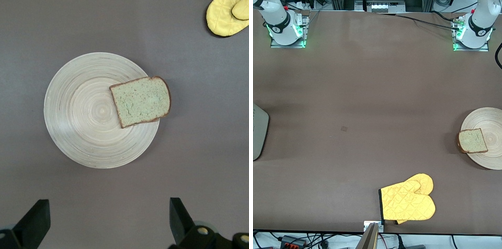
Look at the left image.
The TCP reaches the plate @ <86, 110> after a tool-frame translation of 3.6 in left, 2.7 in up and 15.6 in forward.
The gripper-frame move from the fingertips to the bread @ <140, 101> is 2.0 in right, 3.7 in up and 13.7 in forward.
